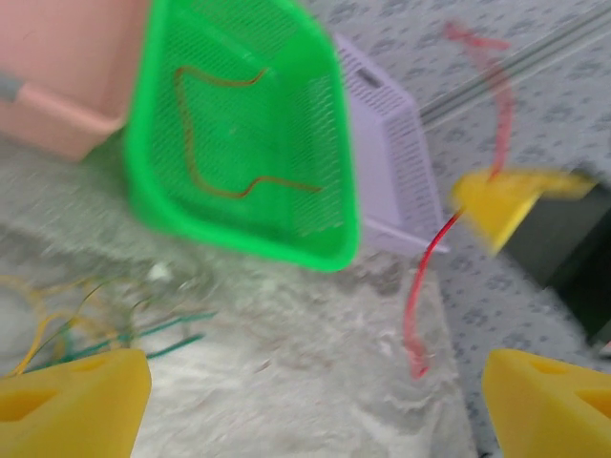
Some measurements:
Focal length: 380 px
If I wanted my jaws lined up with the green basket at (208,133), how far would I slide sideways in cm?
Left 12.7cm
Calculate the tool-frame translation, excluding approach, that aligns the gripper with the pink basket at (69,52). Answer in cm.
Left 23.5cm, then up 7.2cm
